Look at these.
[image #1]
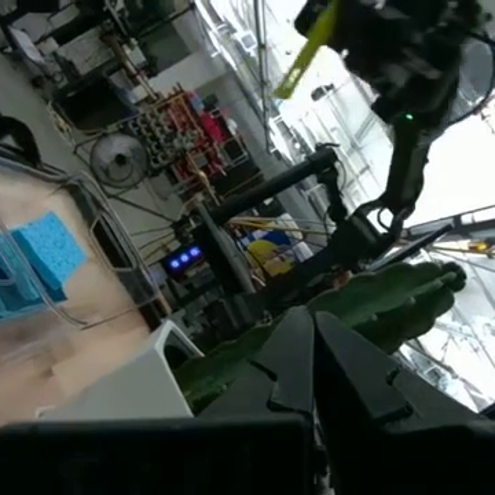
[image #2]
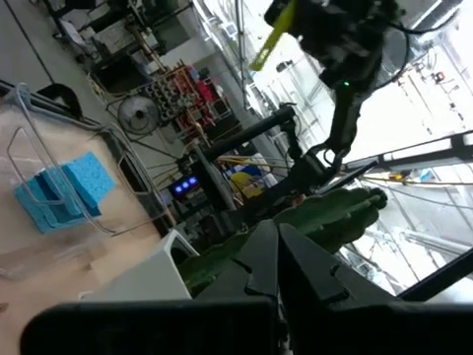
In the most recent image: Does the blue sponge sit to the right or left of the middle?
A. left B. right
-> A.
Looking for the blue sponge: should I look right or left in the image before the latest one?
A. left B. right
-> A.
